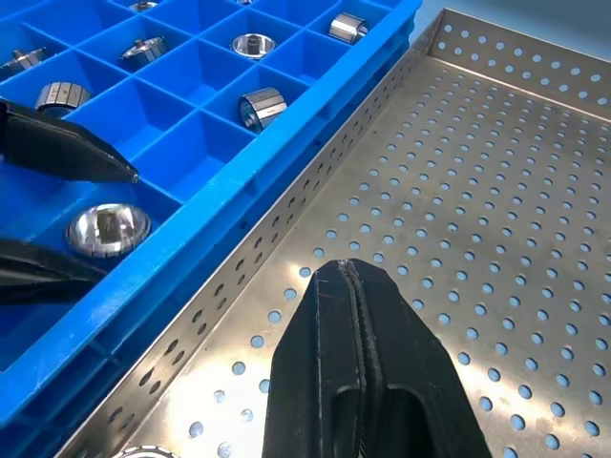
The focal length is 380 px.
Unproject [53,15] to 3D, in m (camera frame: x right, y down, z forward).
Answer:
(-0.184, -0.160, 0.281)

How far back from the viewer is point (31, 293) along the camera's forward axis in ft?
0.434

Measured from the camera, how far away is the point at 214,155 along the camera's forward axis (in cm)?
25.2

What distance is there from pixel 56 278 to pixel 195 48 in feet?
0.678

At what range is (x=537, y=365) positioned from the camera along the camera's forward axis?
0.662 feet

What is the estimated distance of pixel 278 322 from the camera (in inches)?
8.06

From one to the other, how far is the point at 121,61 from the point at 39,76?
0.061 m

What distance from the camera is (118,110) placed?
9.39 inches

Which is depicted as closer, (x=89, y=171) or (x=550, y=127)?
(x=89, y=171)

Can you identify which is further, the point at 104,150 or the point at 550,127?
the point at 550,127

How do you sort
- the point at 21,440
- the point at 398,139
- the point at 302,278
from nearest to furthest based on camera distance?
the point at 21,440 → the point at 302,278 → the point at 398,139

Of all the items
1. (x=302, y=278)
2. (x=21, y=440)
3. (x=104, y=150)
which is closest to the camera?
(x=21, y=440)

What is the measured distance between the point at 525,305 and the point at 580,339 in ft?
0.106

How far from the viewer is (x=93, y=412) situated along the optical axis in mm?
129

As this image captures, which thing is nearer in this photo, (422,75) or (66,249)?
(66,249)

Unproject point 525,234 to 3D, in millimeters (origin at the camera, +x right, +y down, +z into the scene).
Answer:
(151, 3, 254)

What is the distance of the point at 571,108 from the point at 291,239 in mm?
296

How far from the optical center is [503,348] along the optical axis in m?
0.207

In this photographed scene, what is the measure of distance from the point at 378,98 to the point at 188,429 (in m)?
0.241

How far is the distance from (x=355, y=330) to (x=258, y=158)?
0.133 meters

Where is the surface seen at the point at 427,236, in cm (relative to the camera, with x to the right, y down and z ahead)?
(8.2, 0.5, 24.6)

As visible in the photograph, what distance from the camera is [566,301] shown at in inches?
8.90

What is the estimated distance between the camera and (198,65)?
11.19 inches
